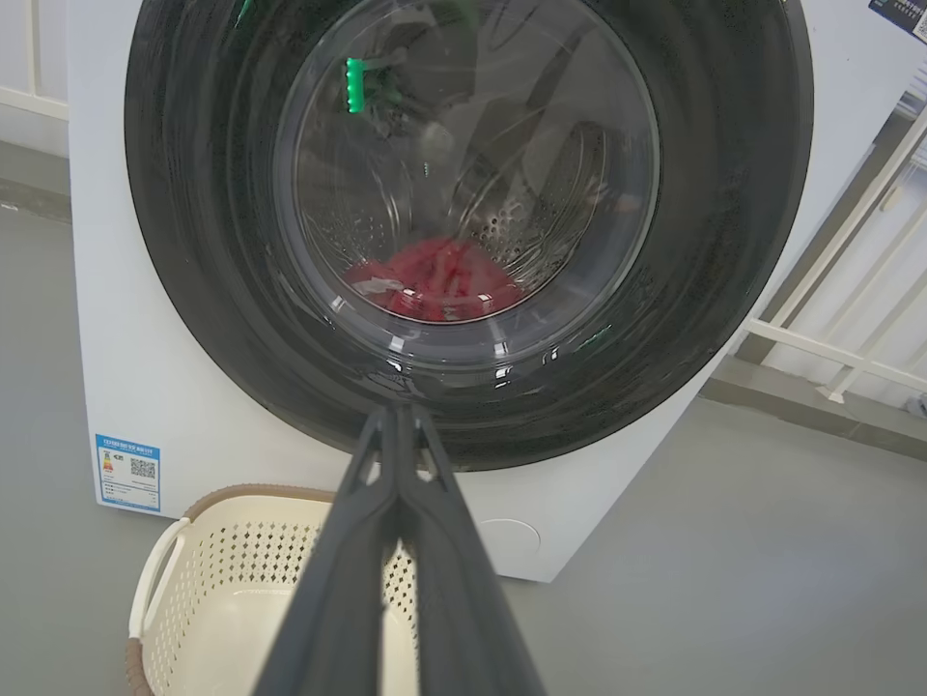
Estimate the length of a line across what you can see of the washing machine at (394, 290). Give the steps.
Physical span ≈ 53.3 cm
Edges: (77, 290), (766, 290)
Apparent span = 766 - 77 = 689 px
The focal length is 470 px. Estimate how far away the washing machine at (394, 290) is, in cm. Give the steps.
Depth = focal length · physical span / apparent span = 470 · 53.3 / 689 = 36.4 cm
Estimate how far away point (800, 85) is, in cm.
27.5
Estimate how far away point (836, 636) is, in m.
0.678
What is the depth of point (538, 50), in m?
0.318
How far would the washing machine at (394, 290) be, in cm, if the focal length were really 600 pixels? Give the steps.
Depth = focal length · physical span / apparent span = 600 · 53.3 / 689 = 46.4 cm
